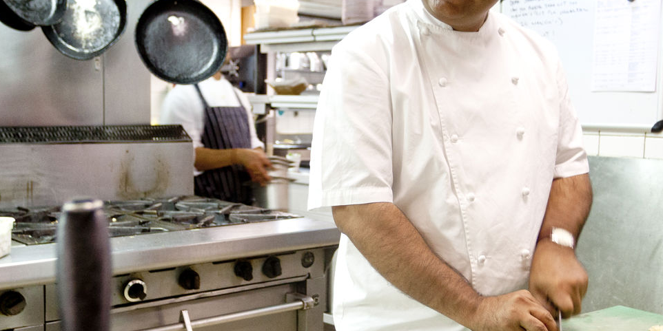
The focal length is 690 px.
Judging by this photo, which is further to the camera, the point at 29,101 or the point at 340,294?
the point at 29,101

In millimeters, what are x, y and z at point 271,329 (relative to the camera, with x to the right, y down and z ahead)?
(-203, 548, 2300)

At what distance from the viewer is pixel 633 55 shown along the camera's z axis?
257 centimetres

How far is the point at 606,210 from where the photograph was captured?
2.68 m

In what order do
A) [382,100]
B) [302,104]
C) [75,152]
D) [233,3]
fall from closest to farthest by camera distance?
[382,100] → [75,152] → [302,104] → [233,3]

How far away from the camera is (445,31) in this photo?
1.41 meters

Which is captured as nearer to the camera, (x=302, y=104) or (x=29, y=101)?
(x=29, y=101)

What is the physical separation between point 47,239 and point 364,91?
46.6 inches

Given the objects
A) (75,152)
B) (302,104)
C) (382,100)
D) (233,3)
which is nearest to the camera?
(382,100)

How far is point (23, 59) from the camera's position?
2673 mm

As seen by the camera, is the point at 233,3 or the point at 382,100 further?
the point at 233,3

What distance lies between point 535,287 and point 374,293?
1.00 feet

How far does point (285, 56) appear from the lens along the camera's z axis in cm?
747

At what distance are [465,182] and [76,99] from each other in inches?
79.9

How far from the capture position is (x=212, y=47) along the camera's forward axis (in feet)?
9.69

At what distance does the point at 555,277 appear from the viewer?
128 cm

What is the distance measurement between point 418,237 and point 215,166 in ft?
7.77

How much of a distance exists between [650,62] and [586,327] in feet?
4.94

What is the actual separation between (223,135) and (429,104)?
2392 millimetres

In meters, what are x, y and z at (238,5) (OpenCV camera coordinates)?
(-1.15, -1.98, 8.37)

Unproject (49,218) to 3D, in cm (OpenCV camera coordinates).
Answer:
(-97, 18, 231)

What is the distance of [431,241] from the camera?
1.37 m

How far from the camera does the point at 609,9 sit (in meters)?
2.62
